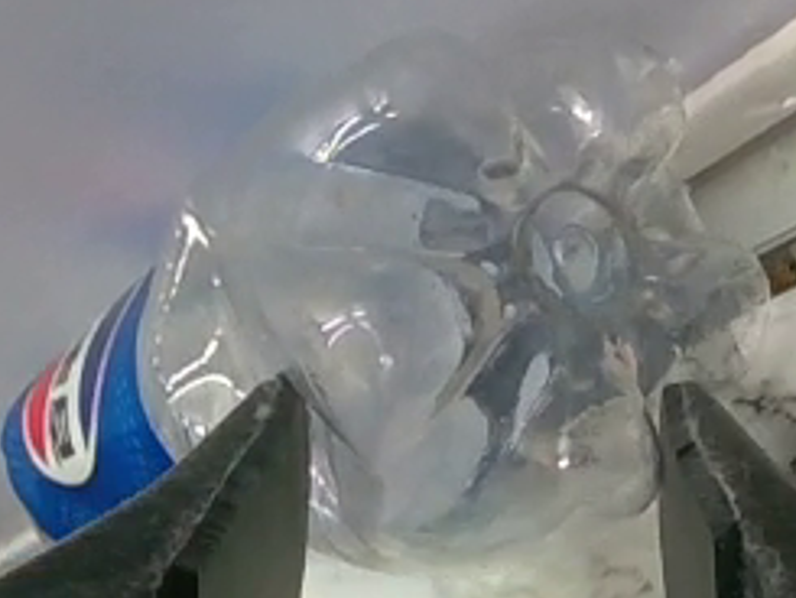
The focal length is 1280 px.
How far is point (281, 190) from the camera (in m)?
0.167
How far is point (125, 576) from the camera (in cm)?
9.1
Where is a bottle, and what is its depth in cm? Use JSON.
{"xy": [456, 242], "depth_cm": 15.4}
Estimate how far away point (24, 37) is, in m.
0.179
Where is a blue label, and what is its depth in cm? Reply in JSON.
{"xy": [79, 443], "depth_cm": 19.6}
